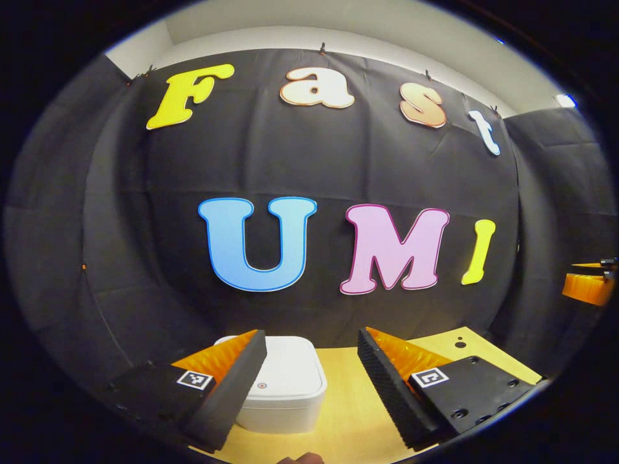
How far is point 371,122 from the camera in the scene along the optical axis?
0.561 metres

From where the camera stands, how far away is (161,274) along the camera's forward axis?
0.561 m

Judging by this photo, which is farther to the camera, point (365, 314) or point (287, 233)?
point (365, 314)

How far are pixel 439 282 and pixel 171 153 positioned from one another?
1.051m

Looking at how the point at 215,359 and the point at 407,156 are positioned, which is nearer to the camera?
the point at 215,359

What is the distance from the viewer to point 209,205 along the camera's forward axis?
1.752 feet

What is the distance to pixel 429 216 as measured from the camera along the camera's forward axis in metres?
0.598

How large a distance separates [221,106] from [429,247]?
864 millimetres

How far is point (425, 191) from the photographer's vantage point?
1.942 ft

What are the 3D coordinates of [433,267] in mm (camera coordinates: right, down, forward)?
(438, 137, 625)

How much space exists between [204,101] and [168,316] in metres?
0.870

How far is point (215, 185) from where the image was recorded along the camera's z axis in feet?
1.744

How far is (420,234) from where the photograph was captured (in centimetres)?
60.4

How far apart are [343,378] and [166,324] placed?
68.0 cm

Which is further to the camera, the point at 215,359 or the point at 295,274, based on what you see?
the point at 295,274

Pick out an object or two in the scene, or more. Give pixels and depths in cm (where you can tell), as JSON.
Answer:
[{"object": "counter", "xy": [343, 412]}, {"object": "garbage bin", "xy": [285, 386], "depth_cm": 24.2}]

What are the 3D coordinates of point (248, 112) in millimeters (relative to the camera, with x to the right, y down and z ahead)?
(-187, -419, 517)

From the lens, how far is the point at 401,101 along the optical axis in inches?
21.70
